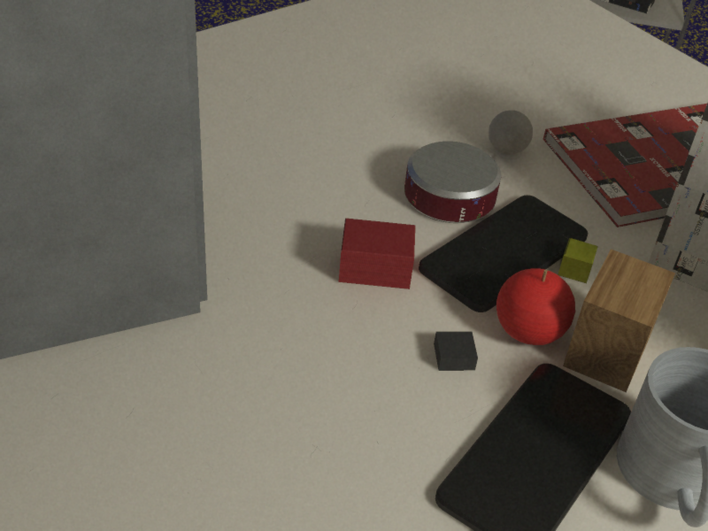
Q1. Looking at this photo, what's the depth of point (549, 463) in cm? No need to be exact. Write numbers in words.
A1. Sixty-seven centimetres.

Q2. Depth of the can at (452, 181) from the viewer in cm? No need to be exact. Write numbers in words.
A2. Eighty-five centimetres.

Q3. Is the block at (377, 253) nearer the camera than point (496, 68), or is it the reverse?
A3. The block at (377, 253).

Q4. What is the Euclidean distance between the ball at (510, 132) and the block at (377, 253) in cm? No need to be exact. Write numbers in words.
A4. Twenty-three centimetres.

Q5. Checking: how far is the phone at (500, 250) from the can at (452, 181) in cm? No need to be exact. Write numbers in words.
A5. Eight centimetres.

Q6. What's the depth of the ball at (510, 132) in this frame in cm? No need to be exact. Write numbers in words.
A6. Ninety-two centimetres.

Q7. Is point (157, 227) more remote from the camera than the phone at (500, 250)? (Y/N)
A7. N.

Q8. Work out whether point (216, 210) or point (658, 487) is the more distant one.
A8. Point (216, 210).

